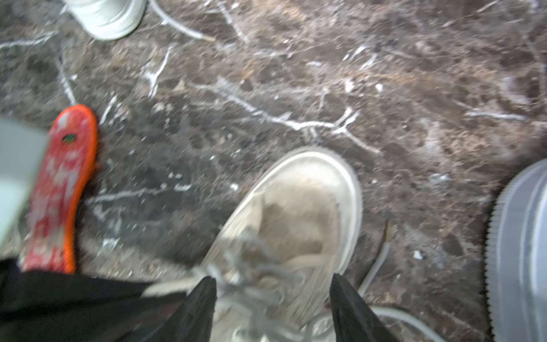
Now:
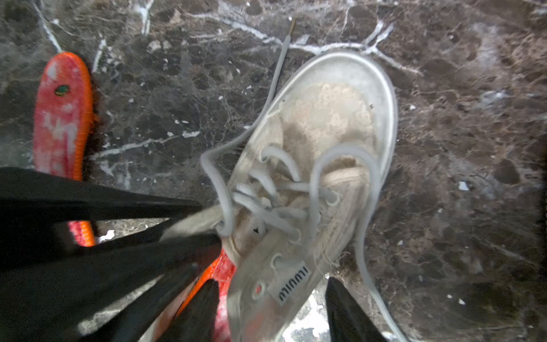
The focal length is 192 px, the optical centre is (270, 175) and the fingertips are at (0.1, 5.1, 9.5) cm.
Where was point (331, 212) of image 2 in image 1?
[296, 292]
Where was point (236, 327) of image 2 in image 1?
out of view
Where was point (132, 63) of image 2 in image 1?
[137, 120]
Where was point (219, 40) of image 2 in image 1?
[215, 109]
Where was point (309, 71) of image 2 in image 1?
[290, 164]
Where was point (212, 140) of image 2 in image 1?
[201, 194]
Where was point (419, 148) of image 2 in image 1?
[380, 218]
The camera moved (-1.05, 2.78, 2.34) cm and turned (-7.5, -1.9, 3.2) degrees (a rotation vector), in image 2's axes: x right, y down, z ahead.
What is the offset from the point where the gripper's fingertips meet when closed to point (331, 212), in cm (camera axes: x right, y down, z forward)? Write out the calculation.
In image 1: (296, 292)
Lens distortion: small, but non-square pixels can throw off triangulation
Estimated depth ~ 11.5 cm
Right of the camera = (x - centre x) * depth / focal length = (331 - 270) * 11.5 / 192 = 3.7 cm
Down from the camera = (y - centre y) * depth / focal length = (212 - 175) * 11.5 / 192 = 2.2 cm
From the fingertips = (right, down, depth) - fingertips = (3.7, 2.2, 11.5) - (0.1, 5.1, 9.5) = (3.6, -2.9, 2.0) cm
If I closed now, would that point be between the fingertips? no
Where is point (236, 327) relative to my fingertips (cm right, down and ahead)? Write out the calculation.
In image 1: out of view, so can't triangulate
Estimated depth ~ 9.4 cm
Right of the camera ~ -1.7 cm
Down from the camera ~ 6.9 cm
From the fingertips = (right, down, depth) - fingertips = (-1.7, 6.9, 9.4) - (0.1, 5.1, 9.5) = (-1.8, 1.8, -0.1) cm
If I closed now, would that point be between the fingertips? maybe
